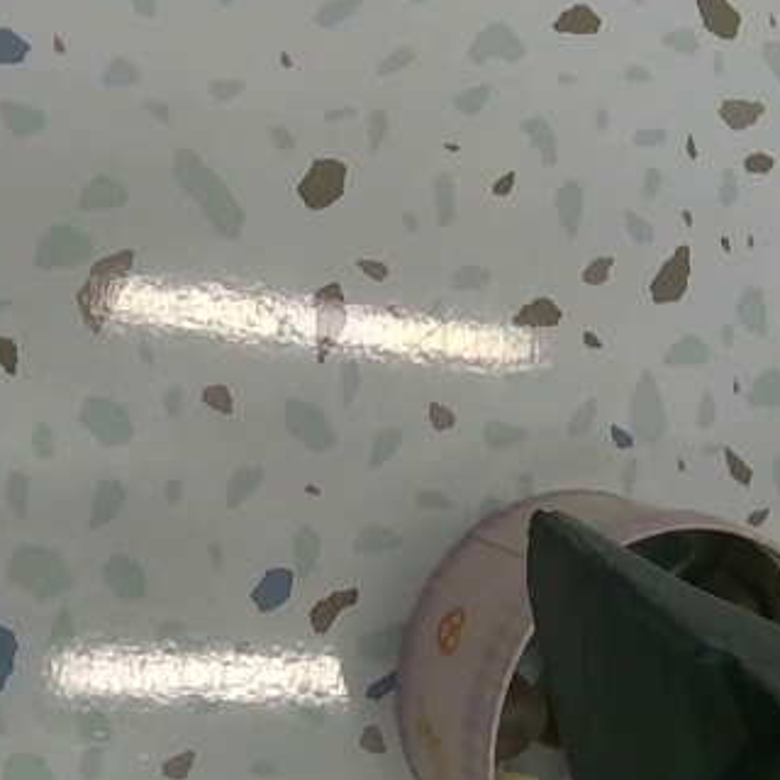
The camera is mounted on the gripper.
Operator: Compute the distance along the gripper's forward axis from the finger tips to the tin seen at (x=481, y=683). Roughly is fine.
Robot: 3 cm ahead.
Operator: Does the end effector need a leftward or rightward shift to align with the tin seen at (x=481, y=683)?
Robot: Right, as far as I can tell.
